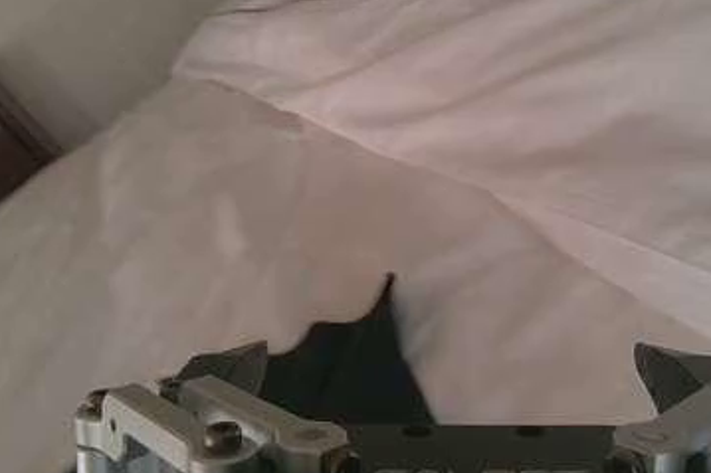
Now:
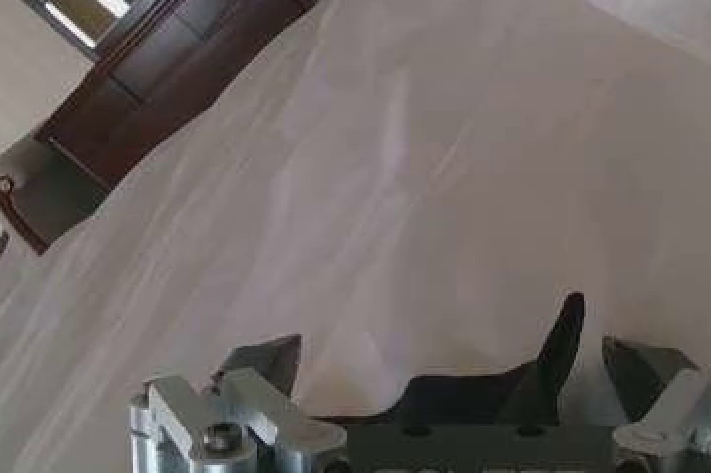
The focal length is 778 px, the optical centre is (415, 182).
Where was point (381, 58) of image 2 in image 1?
[197, 186]
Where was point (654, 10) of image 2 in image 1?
[412, 152]
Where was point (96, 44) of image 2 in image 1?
out of view
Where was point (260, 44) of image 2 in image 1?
out of view
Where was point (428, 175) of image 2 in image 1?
[270, 252]
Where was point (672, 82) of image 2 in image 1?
[422, 189]
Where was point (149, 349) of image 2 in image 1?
[12, 410]
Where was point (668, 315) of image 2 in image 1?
[433, 284]
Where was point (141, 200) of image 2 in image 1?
out of view
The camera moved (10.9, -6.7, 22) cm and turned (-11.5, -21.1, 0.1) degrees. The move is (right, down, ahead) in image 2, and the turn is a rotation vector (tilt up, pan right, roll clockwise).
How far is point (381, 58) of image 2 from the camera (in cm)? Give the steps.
In image 1: (197, 186)
Lens distortion: small
Corrected for the turn = (197, 186) rotated by (11.5, 21.1, -0.1) degrees = (489, 29)
Shift in x = 489 - 381 = 108 px
Pixels from centre = 489 - 415 = 74 px
Depth = (focal length * move right - pixels from centre * move ahead) / shift = (778 * 10.9 - 74 * 22) / 108 = (8480.2 - 1628) / 108 = 6852.2 / 108 = 63.4 cm
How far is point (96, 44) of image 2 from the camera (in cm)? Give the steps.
In image 1: out of view, so can't triangulate
Estimated depth ≈ 329.7 cm
